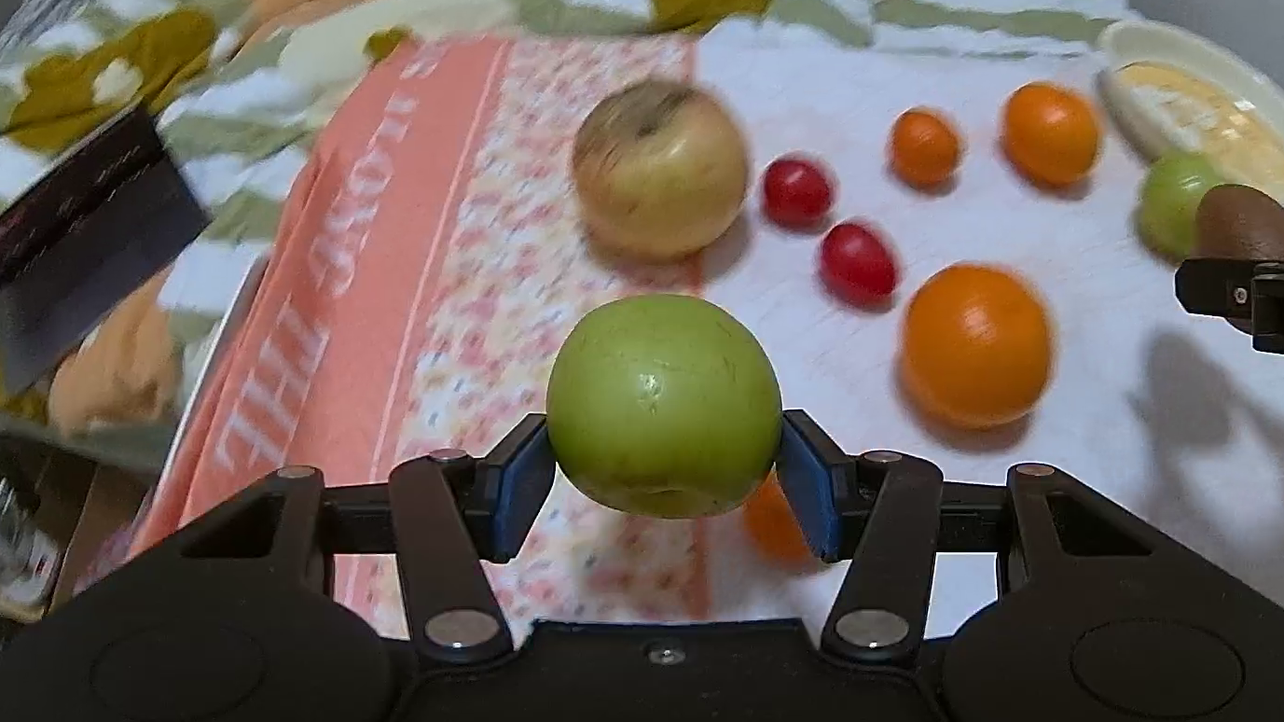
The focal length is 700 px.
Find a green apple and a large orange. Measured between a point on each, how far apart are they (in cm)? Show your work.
Green apple: pixel (665, 401), depth ≈ 12.5 cm
Large orange: pixel (975, 342), depth ≈ 20.8 cm
Offset in the image plane ≈ 10.0 cm
Depth offset = 20.8 − 12.5 = 8.3 cm
Distance = √(offset in the image plane² + depth offset²) = √(10.0² + 8.3²) = 13.0 cm
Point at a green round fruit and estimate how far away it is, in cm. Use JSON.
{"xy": [1178, 182], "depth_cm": 26.9}
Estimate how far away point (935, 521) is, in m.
0.084
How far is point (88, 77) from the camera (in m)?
0.646
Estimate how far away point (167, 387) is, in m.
0.506
